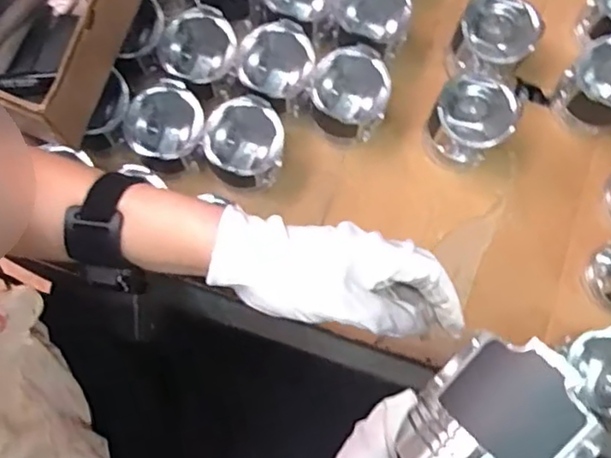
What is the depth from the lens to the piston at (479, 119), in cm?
67.7
